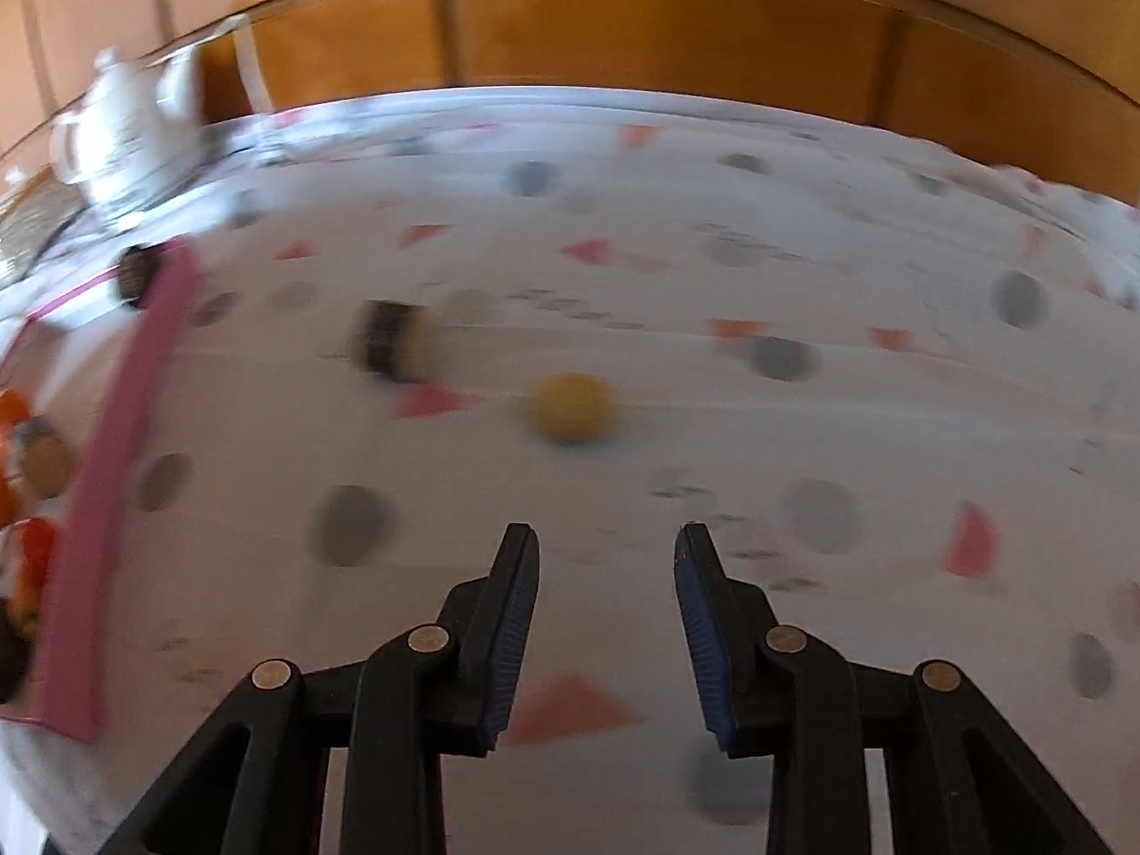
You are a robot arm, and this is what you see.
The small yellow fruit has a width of 3 centimeters.
